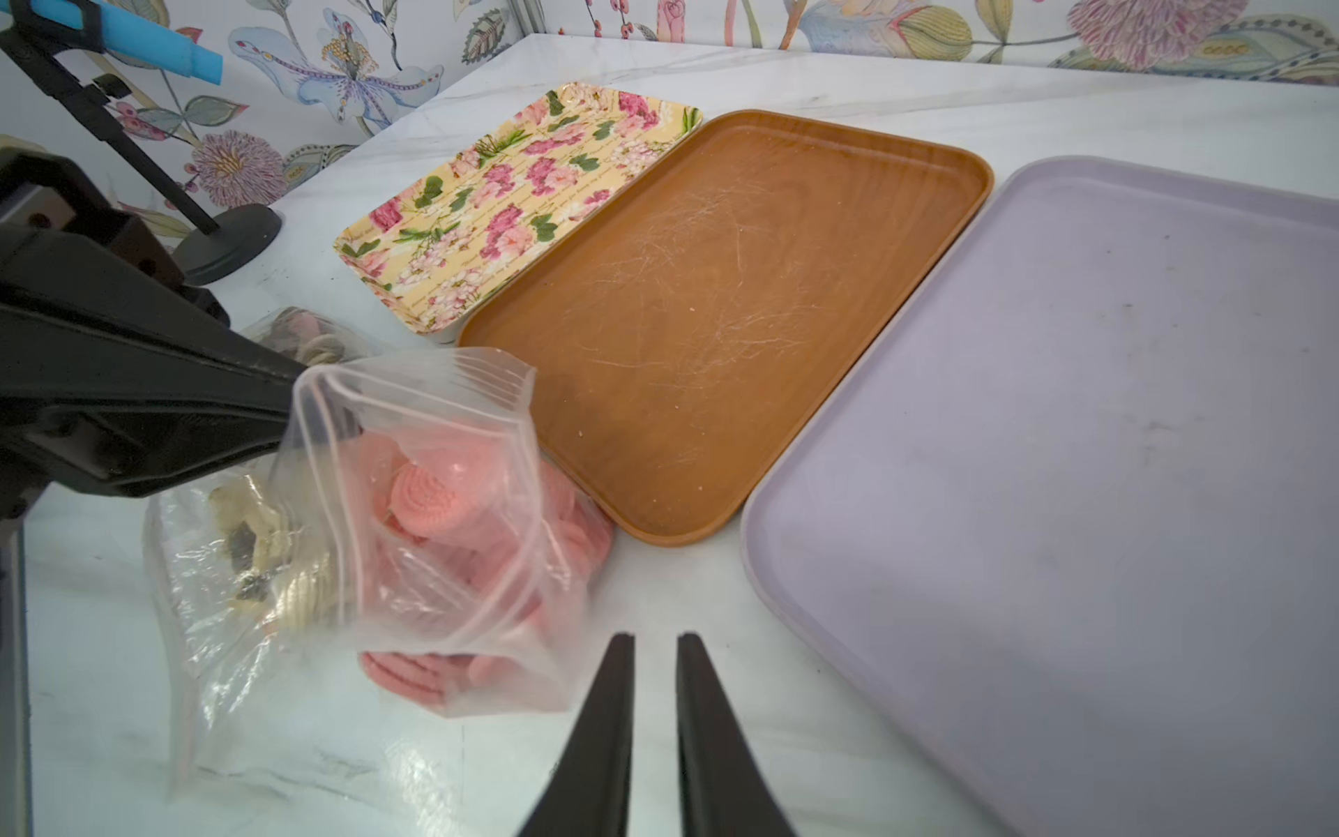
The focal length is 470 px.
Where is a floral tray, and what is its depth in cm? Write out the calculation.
Position in the image: (507, 204)
Opposite edges: (376, 294), (644, 96)
Size in the image = sqrt((644 - 376)^2 + (294 - 96)^2) = 333 px
Physical size ≈ 29.9 cm
Depth = focal length * physical size / size in the image = 470 * 29.9 / 333 = 42.2 cm
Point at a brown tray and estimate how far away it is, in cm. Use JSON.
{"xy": [724, 311], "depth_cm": 28.3}
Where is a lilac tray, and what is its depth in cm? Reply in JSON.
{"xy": [1087, 434], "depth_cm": 19.5}
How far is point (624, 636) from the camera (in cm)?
9.3
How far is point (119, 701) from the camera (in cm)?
23.1
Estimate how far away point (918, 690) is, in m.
0.16
